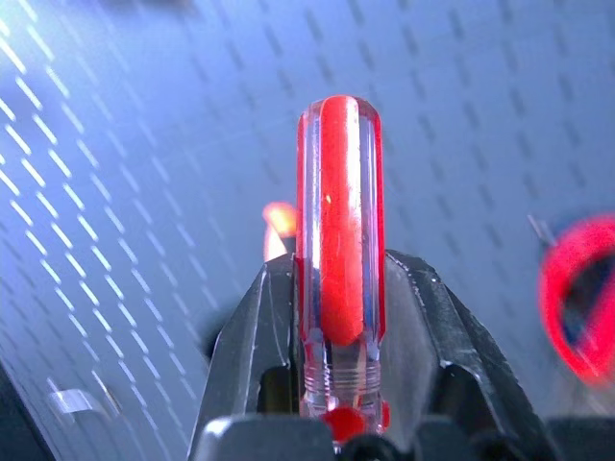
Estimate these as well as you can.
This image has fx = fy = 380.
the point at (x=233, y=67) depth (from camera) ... 9 in
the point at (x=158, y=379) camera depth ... 12 in
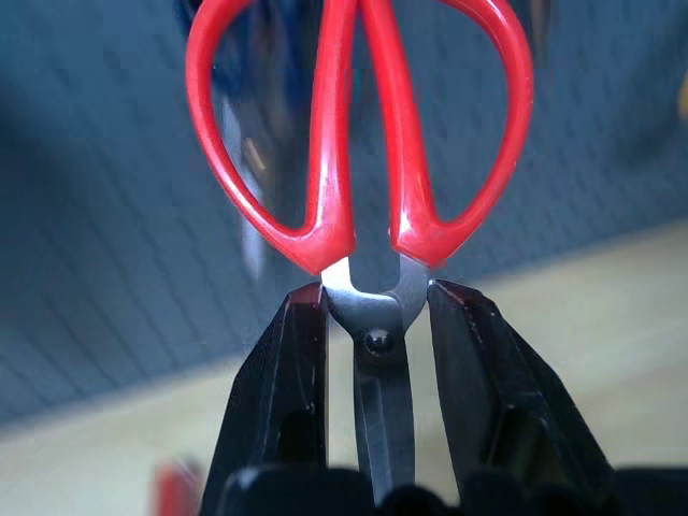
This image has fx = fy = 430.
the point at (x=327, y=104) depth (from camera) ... 4 in
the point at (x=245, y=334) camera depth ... 13 in
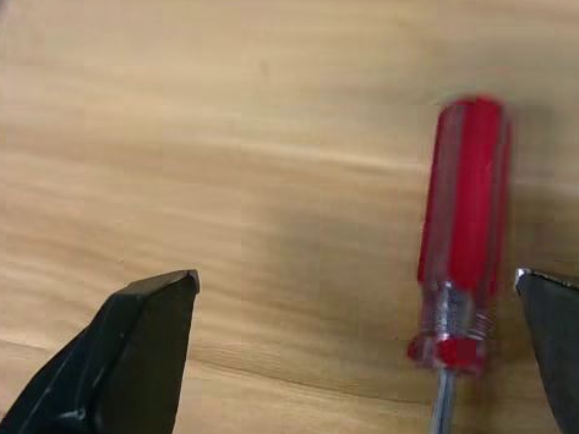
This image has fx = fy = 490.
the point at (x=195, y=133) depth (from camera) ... 7 in
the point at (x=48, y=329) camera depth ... 6 in
